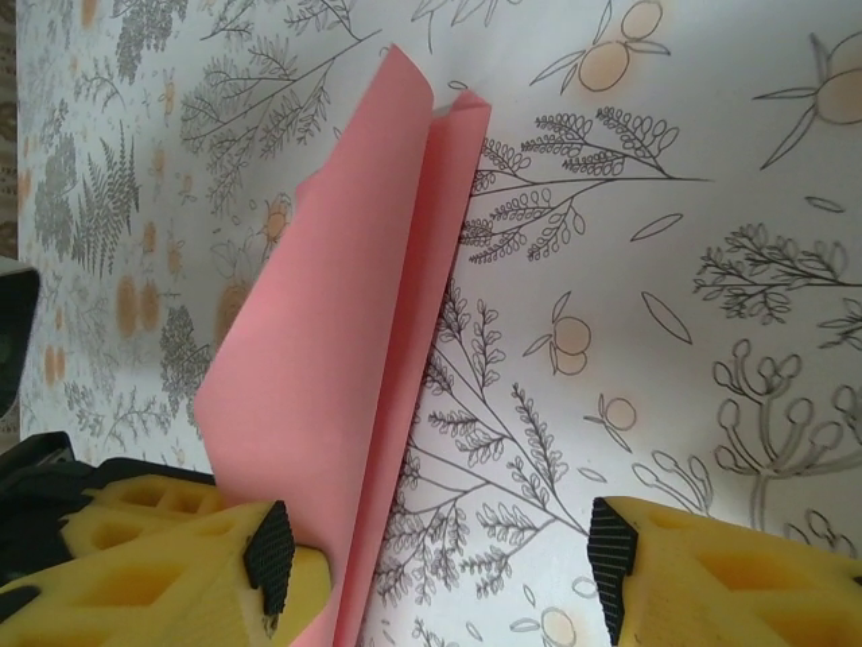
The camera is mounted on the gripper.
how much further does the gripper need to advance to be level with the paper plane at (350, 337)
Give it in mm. 44 millimetres
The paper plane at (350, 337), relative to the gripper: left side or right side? left
